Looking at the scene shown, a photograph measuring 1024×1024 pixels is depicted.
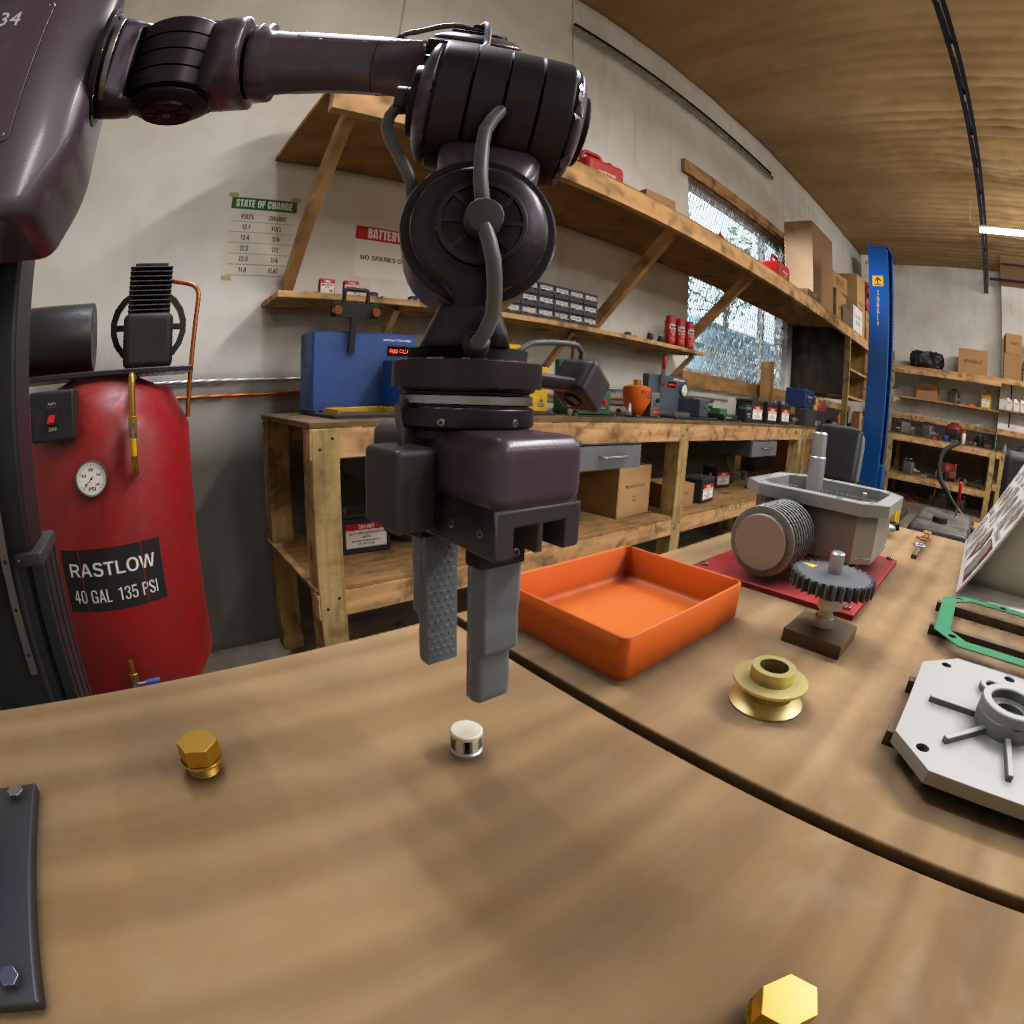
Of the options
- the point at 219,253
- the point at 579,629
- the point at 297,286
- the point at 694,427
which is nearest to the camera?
the point at 579,629

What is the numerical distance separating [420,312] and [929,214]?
6778mm

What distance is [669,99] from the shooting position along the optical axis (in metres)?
3.067

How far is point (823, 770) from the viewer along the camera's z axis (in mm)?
255

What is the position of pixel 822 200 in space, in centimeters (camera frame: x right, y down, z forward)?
(397.1, -398.4, 505.2)

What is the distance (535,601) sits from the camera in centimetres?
42.7

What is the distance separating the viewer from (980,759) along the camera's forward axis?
8.03 inches

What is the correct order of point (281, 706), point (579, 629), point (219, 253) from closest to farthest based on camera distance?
1. point (281, 706)
2. point (579, 629)
3. point (219, 253)

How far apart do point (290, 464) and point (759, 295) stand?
152.35 inches

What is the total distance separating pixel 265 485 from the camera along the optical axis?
1.944 metres

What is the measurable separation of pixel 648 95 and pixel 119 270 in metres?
3.612

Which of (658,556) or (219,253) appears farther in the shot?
(219,253)

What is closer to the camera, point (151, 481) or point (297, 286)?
point (151, 481)

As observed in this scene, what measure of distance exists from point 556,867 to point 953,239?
867.8cm

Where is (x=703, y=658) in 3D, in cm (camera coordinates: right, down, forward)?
(16.0, 12.2, 40.6)

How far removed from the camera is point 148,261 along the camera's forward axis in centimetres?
147.7

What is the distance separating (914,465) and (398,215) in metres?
7.880

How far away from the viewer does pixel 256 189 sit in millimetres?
1662

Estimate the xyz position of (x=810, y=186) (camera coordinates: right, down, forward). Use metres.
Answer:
(3.599, -3.924, 4.749)

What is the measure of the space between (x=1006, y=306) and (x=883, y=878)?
31.029 feet

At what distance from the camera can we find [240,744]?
268mm

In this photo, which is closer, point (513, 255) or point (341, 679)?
point (513, 255)

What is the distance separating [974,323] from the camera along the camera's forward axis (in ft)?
18.824
